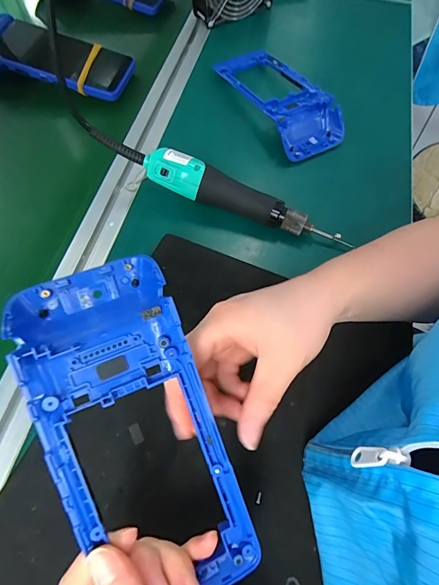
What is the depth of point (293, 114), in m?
0.430
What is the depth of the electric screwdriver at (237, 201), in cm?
36.2
